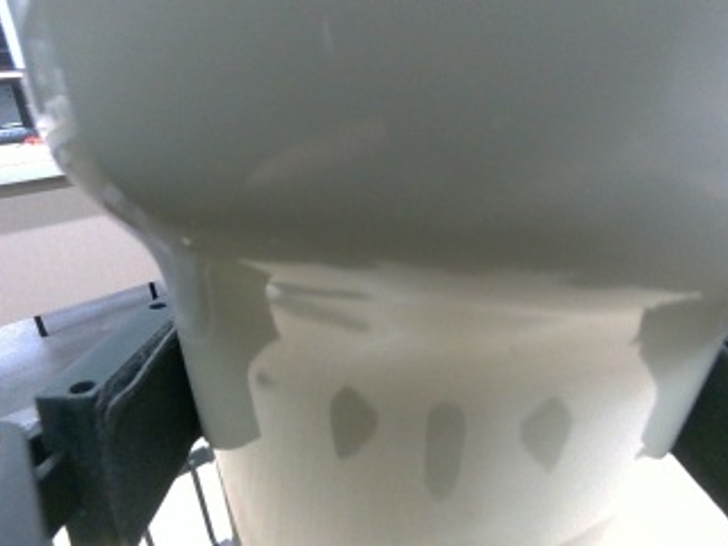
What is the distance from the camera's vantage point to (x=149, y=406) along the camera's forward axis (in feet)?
0.238

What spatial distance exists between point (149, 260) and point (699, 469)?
1637 millimetres

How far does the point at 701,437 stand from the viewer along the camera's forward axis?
74 millimetres

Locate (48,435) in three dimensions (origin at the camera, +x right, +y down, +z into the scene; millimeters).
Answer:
(-41, 21, 65)

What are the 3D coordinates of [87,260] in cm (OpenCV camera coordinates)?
(-79.4, -3.6, 144.1)

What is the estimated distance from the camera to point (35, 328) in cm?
203.1

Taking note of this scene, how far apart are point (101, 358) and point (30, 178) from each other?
1.480m

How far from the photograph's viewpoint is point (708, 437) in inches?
2.88

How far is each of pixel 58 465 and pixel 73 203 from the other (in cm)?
152.6

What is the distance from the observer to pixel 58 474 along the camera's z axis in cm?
6.3

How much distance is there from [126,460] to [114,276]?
1601 millimetres

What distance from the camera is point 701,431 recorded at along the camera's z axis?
0.074 m

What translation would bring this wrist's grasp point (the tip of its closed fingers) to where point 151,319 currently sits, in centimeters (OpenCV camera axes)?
(-4.9, 0.0, -2.8)

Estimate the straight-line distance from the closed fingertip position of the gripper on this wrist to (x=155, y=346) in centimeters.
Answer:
5.8

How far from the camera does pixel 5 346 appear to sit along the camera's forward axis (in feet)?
6.280

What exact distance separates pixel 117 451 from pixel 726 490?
87 millimetres

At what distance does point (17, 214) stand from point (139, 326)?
4.938ft

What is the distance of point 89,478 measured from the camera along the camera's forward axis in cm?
6.5

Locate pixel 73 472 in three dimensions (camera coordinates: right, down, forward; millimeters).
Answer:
(-38, 26, 65)

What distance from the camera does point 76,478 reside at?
0.066 metres
